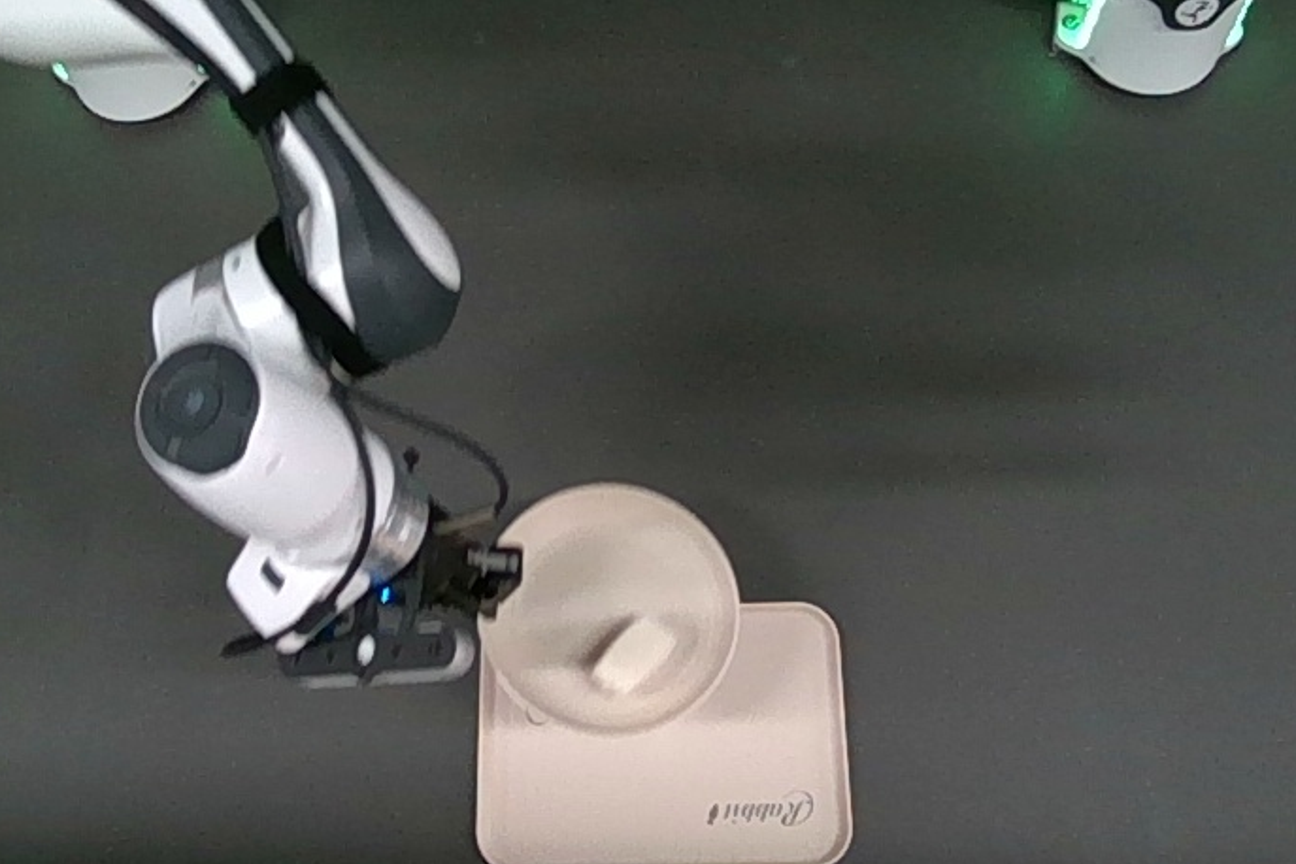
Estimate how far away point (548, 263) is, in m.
1.193
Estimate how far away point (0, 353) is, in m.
1.184
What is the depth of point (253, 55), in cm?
63.5
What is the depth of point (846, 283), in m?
1.168
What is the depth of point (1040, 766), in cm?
100.5
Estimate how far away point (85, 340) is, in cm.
118.6
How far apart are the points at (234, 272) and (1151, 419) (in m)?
0.821
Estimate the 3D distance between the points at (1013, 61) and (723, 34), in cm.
29.6
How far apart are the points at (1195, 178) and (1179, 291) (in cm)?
12.7
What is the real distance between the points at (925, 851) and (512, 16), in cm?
90.4
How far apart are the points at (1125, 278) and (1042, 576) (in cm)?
30.9
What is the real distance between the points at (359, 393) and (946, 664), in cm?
58.2
